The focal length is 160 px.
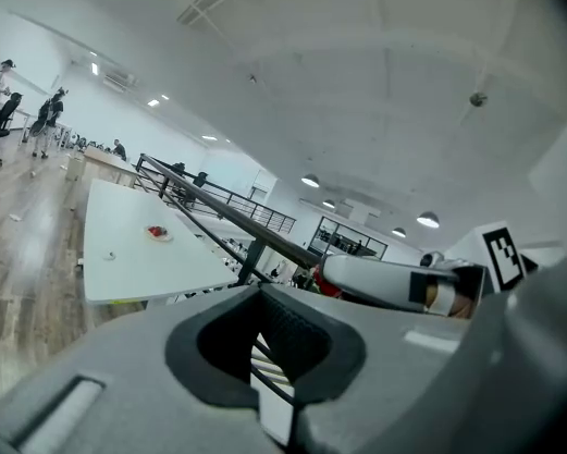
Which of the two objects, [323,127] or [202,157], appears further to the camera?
[202,157]

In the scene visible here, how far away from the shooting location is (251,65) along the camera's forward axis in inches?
94.33

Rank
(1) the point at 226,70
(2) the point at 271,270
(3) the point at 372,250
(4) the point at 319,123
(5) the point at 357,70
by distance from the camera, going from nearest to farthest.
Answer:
(5) the point at 357,70 < (1) the point at 226,70 < (4) the point at 319,123 < (3) the point at 372,250 < (2) the point at 271,270

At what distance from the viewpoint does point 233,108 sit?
2.975 m

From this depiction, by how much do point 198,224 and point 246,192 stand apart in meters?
4.784

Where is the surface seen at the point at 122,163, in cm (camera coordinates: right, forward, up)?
(-241.2, 166.0, 90.3)

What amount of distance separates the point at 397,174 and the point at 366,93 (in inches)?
110.75

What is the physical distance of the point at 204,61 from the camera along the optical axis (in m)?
1.894

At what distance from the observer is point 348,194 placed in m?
6.844

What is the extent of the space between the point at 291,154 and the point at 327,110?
2275 mm

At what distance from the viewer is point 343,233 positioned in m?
7.237

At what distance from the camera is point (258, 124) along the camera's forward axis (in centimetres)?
370.5

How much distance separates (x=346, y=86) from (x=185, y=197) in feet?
13.900

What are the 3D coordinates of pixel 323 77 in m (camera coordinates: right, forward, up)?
(0.863, 2.362, 2.750)

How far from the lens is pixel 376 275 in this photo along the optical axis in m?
0.113

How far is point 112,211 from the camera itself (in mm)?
588

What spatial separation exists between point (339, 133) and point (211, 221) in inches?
160.44

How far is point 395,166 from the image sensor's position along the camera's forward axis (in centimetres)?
401.6

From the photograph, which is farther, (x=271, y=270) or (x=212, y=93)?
(x=271, y=270)

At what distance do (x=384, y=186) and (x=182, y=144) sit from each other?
7.989 m

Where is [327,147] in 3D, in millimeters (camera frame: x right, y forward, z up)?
(1351, 4538, 2329)

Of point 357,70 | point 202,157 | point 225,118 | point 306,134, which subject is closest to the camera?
point 357,70

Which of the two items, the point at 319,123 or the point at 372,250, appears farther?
the point at 372,250
